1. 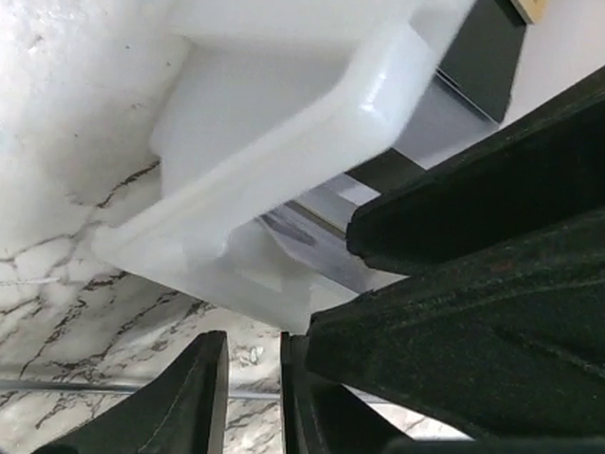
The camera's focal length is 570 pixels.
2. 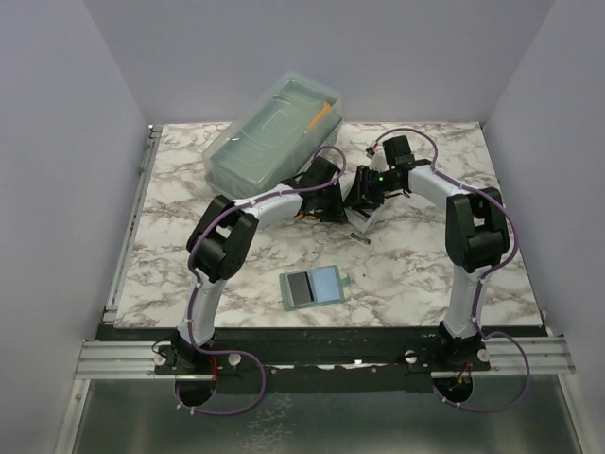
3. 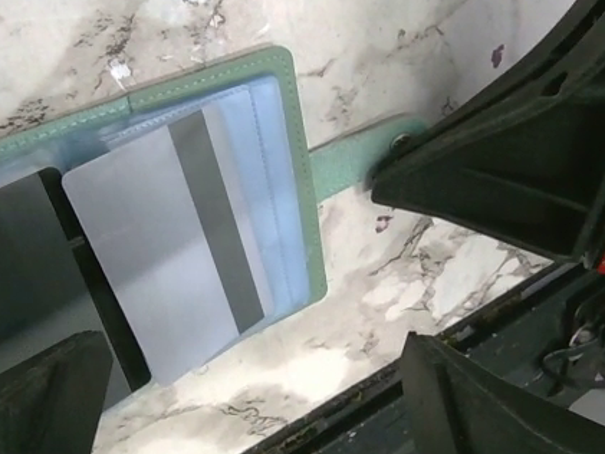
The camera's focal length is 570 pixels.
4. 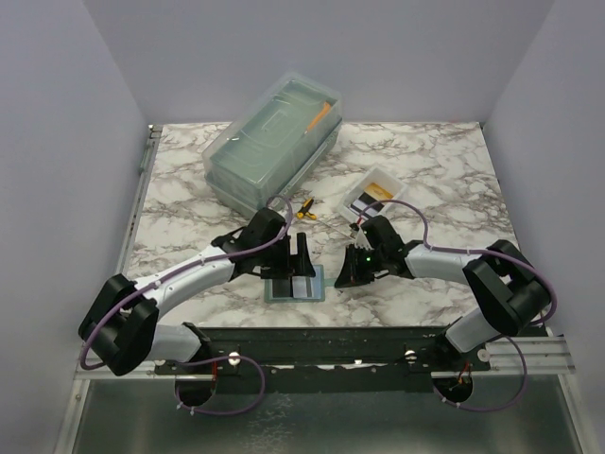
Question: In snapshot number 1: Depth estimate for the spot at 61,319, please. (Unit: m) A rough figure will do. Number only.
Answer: 0.14

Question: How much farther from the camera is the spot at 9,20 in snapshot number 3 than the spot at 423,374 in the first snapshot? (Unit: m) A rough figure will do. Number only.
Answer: 0.06

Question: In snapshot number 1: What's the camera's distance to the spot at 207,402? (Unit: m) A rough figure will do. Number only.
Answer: 0.11

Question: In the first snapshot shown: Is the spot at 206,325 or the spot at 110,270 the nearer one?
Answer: spot at 110,270

